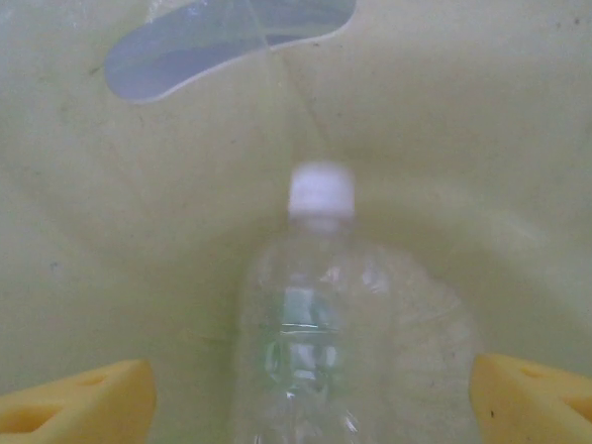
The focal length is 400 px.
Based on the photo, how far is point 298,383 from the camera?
1.011ft

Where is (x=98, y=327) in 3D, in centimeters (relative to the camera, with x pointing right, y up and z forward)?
(-9.0, -4.8, 18.2)

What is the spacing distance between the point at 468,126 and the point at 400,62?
0.142 feet

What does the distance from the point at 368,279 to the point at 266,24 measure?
0.250 meters

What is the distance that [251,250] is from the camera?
0.282 metres

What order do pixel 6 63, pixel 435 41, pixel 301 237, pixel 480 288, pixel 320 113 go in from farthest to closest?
pixel 301 237 > pixel 480 288 > pixel 320 113 > pixel 435 41 > pixel 6 63

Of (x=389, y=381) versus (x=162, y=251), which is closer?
(x=162, y=251)

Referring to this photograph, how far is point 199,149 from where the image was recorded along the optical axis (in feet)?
0.563

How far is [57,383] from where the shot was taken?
0.258 ft

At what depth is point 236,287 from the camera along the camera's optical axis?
29.9 centimetres

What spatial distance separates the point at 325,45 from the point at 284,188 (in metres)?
0.098

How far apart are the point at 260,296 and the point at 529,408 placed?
10.29 inches

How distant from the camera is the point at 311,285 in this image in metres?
0.326

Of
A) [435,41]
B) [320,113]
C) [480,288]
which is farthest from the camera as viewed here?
[480,288]

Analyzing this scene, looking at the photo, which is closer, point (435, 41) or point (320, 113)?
point (435, 41)

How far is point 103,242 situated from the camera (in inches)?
6.54

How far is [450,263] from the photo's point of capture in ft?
0.937

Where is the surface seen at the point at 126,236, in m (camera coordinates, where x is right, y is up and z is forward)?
(-0.075, -0.007, 0.175)

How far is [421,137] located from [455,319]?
200 millimetres

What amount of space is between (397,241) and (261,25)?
21.4 centimetres

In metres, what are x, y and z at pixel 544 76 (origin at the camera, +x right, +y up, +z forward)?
(0.081, 0.048, 0.125)

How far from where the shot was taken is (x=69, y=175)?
0.137 meters

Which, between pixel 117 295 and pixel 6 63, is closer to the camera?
pixel 6 63
